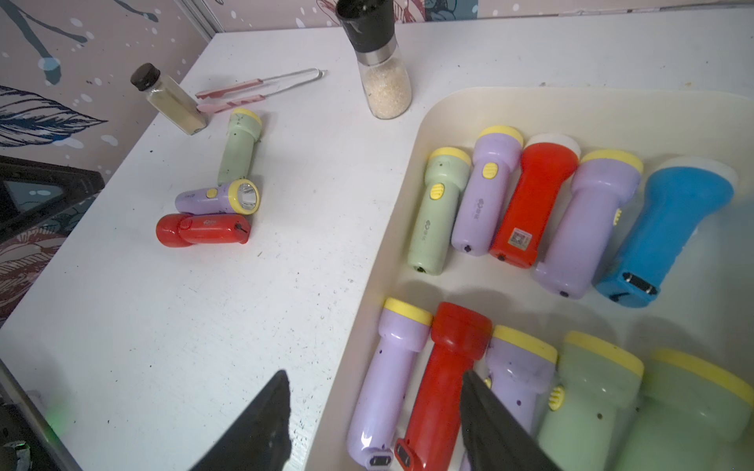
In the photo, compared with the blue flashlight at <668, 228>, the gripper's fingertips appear lower.
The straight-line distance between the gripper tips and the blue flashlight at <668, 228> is 250 mm.
